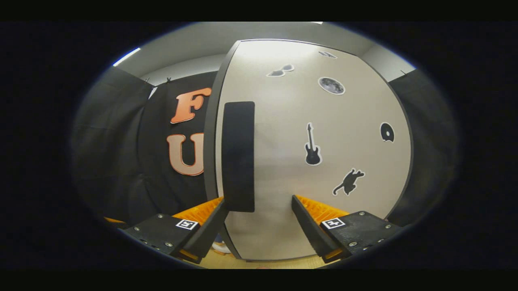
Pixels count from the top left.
> Estimate depth: the long dark handle. Use mm.
About 119 millimeters
> Can you estimate how wide the long dark handle actually is? Use mm.
About 31 millimeters
